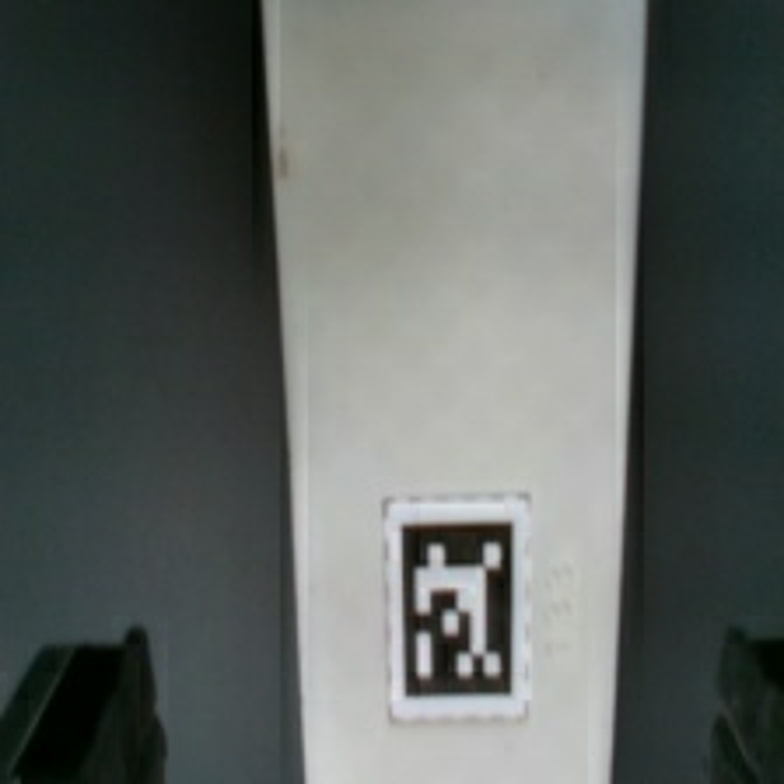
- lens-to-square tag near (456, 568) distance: 4.0 inches
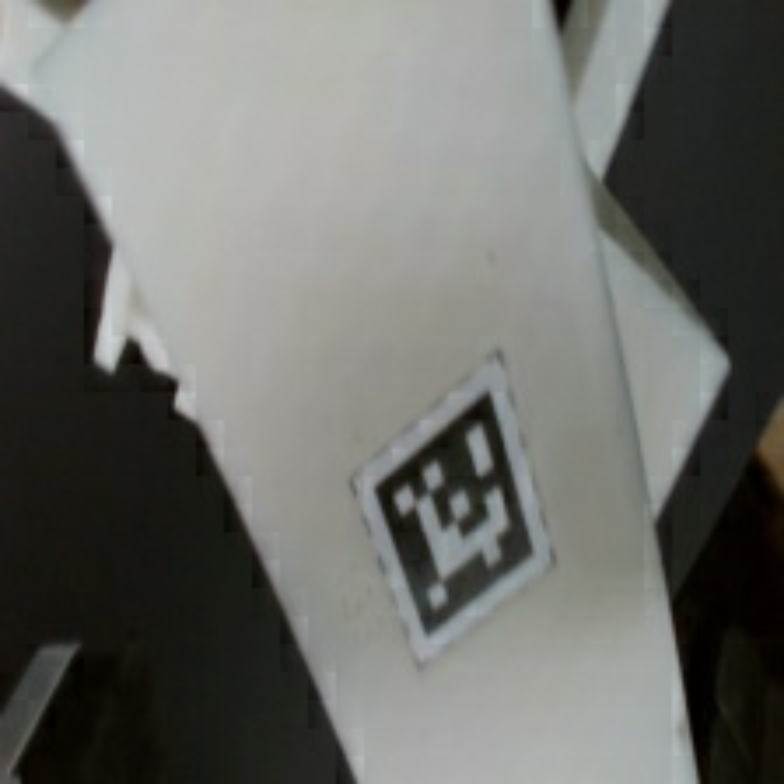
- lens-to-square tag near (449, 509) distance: 3.3 inches
